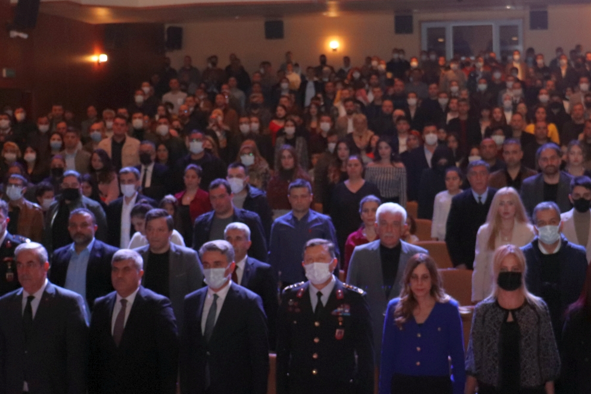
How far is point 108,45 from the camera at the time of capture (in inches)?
700

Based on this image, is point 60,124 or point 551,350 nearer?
point 551,350

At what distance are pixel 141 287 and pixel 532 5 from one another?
13.6 metres

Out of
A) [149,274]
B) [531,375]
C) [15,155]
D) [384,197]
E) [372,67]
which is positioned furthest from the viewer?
[372,67]

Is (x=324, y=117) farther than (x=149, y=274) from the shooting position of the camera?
Yes

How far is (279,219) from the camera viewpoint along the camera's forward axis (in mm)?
6456

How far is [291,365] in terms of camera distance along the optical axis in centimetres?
448

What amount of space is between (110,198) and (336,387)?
16.2ft

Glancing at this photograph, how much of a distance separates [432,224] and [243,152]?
7.38 ft

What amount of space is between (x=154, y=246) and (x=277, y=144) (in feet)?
14.1

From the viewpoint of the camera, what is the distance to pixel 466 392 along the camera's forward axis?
4.31m

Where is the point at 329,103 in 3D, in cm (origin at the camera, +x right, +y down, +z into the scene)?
(50, -138, 1369)

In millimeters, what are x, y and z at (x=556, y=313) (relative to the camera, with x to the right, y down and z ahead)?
(1465, 652, 5069)

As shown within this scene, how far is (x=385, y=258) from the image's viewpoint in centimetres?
536

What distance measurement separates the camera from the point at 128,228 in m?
7.47

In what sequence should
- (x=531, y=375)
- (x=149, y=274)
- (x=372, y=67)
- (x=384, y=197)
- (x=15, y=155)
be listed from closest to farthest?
1. (x=531, y=375)
2. (x=149, y=274)
3. (x=384, y=197)
4. (x=15, y=155)
5. (x=372, y=67)

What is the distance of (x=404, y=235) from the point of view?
562 centimetres

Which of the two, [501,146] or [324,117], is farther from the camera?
[324,117]

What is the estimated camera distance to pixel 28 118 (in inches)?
612

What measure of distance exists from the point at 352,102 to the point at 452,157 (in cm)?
302

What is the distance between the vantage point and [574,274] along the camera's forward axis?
202 inches

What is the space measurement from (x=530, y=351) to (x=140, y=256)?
2.23m

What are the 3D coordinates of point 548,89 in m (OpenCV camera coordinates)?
(3.27, -1.40, 11.73)
